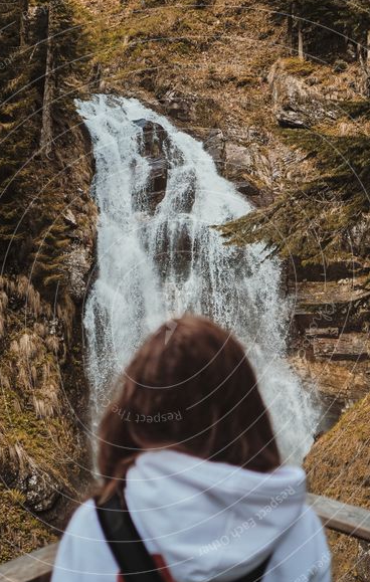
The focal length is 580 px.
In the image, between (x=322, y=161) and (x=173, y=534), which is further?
(x=322, y=161)

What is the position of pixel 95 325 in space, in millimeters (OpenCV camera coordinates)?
(-1175, 450, 7498)

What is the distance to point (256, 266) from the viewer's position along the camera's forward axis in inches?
278

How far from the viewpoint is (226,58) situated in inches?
348

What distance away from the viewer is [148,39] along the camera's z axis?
7809 millimetres

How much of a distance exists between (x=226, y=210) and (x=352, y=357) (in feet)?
10.2

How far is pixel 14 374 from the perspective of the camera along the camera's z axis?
19.9ft

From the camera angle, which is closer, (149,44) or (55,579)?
(55,579)

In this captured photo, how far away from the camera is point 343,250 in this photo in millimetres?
7747

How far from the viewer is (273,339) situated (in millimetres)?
7924

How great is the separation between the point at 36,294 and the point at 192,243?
78.4 inches

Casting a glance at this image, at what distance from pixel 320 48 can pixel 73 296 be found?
470 cm

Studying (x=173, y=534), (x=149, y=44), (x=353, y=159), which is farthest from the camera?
(x=149, y=44)

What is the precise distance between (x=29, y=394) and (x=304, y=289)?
14.2 feet

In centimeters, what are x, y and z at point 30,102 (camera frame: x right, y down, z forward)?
(-170, -207, 653)

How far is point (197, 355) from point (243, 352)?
4.9 inches

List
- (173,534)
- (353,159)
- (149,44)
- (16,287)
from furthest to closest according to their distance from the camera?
(149,44) → (16,287) → (353,159) → (173,534)

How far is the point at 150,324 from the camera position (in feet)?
21.2

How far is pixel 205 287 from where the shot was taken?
661 centimetres

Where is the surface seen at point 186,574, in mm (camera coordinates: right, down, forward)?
(3, 591, 1155)

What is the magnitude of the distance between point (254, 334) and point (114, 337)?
1.83m

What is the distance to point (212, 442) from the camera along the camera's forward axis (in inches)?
53.3

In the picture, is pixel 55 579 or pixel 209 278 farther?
pixel 209 278
